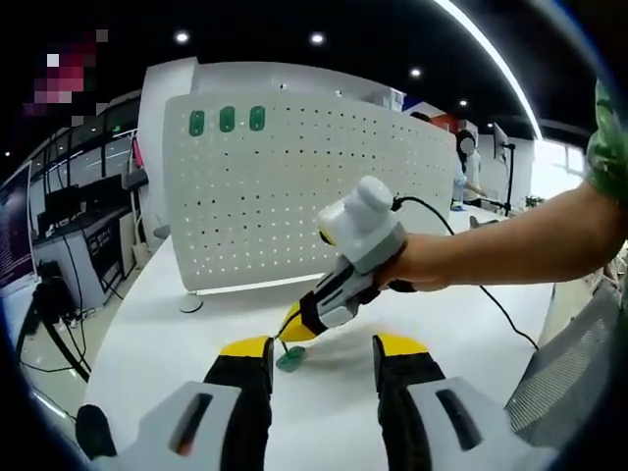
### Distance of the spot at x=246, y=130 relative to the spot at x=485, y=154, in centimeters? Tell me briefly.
Best guess: 608.6 cm.

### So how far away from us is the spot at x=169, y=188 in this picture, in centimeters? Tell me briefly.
The camera is 27.2 cm from the spot at x=169, y=188.

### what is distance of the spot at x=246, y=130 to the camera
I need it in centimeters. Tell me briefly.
Around 29.2 cm.

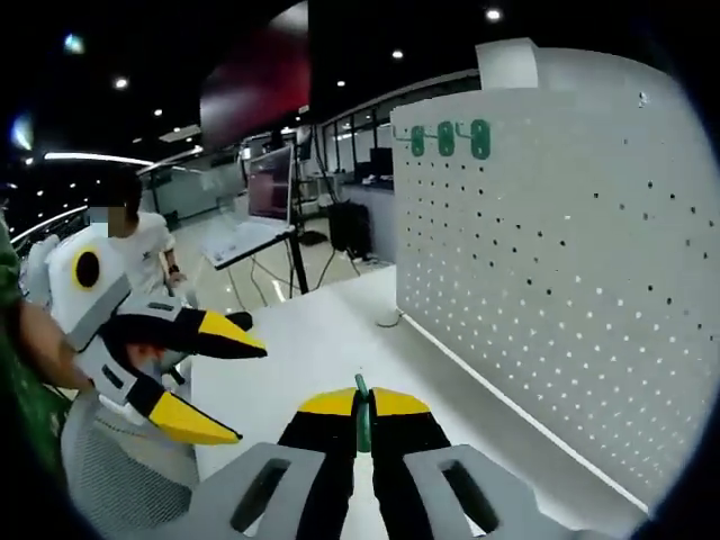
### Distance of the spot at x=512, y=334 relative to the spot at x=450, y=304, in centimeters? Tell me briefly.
Best guess: 10.8 cm.

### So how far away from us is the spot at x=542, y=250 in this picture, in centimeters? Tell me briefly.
The camera is 18.0 cm from the spot at x=542, y=250.

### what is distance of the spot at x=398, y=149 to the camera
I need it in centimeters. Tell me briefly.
Around 32.0 cm.

